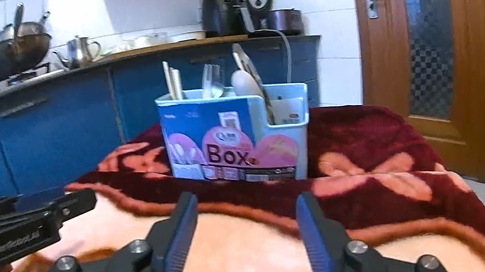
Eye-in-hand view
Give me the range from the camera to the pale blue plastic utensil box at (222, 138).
30.1 cm

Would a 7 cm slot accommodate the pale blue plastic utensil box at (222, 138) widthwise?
no

